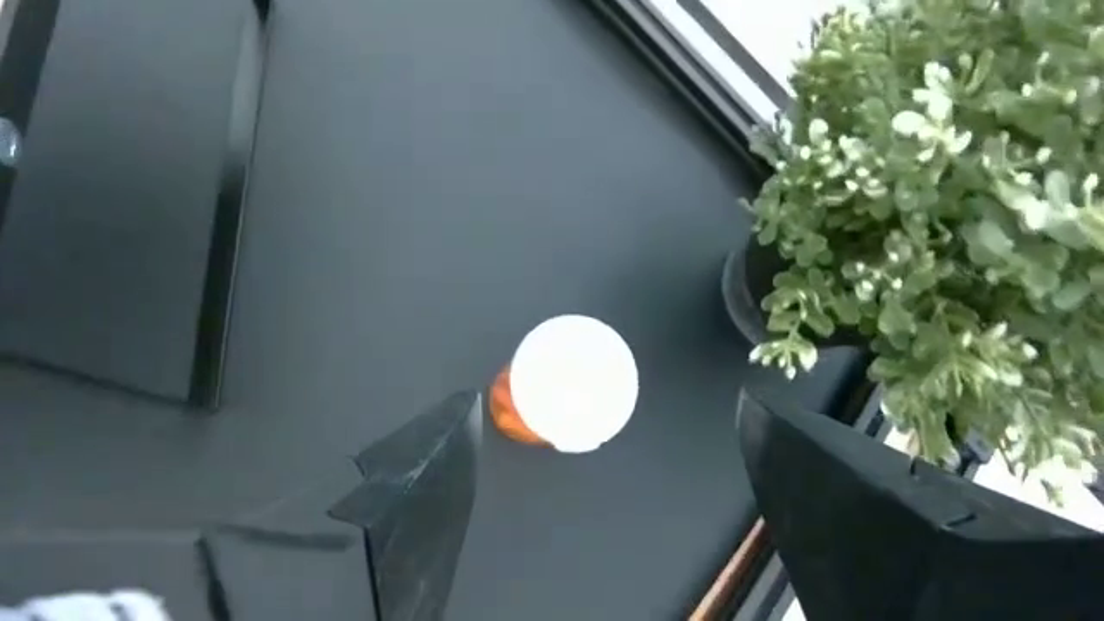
The real-world width of the white cap is close to 5 cm.
From the lens, the white cap is about 19 cm away.
